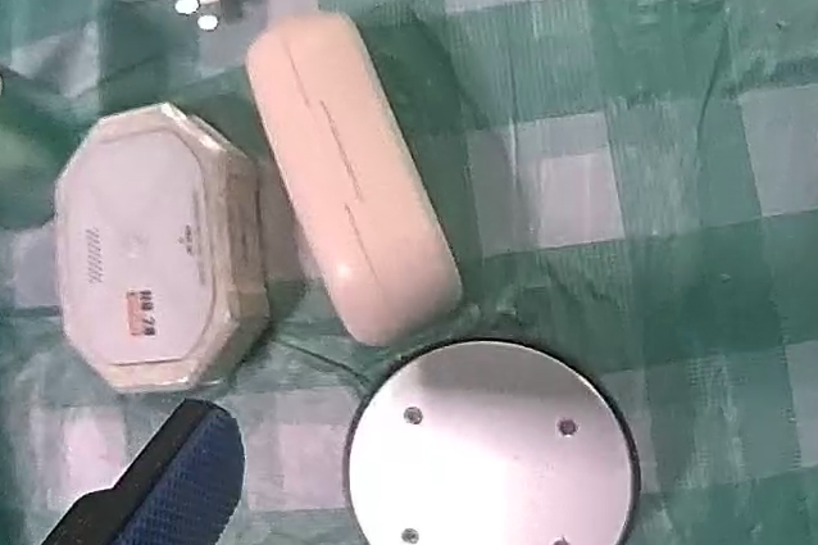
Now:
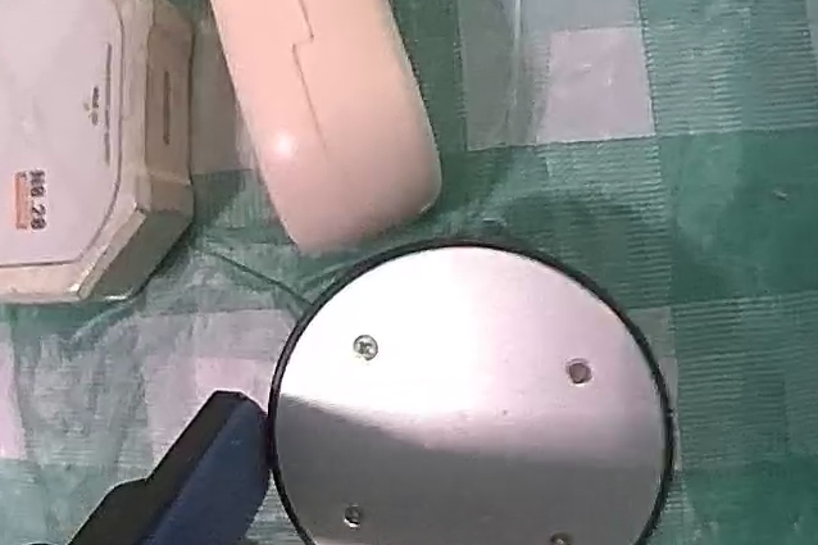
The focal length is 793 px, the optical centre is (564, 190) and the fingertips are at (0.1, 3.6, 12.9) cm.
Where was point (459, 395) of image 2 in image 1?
[481, 447]
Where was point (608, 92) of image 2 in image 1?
[587, 206]
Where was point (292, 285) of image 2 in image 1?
[354, 366]
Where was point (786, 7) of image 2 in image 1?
[727, 123]
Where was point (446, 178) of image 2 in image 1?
[466, 286]
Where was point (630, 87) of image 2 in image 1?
[603, 200]
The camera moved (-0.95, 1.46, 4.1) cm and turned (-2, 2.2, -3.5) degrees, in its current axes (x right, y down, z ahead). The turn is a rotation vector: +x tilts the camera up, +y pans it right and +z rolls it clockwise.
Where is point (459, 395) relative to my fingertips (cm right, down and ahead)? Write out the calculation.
Match in image 1: (481, 447)
Lens distortion: too large to triangulate
Depth by eye ≈ 10.7 cm
Right of the camera = (x - centre x) * depth / focal length = (459 - 564) * 10.7 / 793 = -1.4 cm
Down from the camera = (y - centre y) * depth / focal length = (395 - 190) * 10.7 / 793 = 2.8 cm
Offset = (right, down, depth) - fingertips = (-1.4, 2.8, 10.7) - (0.1, 3.6, 12.9) = (-1.5, -0.8, -2.2) cm
Would the fingertips close on that exact spot? maybe
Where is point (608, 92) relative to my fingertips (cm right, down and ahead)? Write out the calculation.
Match in image 1: (587, 206)
Lens distortion: small
With the camera's turn undone = (587, 206) rotated by (2, -2.2, 3.5) degrees = (556, 179)
Shift in y = 179 - 92 = 87 px
Pixels from centre = 179 - 190 = -11 px
Depth = (focal length * move down - pixels from centre * move ahead) / shift = (793 * 1.46 - (-11) * 4.1) / 87 = (1157.78 - (-45.1)) / 87 = 1202.88 / 87 = 13.8 cm
Right of the camera = (x - centre x) * depth / focal length = (608 - 564) * 13.8 / 793 = 0.8 cm
Down from the camera = (y - centre y) * depth / focal length = (92 - 190) * 13.8 / 793 = -1.7 cm
Offset = (right, down, depth) - fingertips = (0.8, -1.7, 13.8) - (0.1, 3.6, 12.9) = (0.7, -5.3, 0.9) cm
Would the fingertips close on that exact spot? no
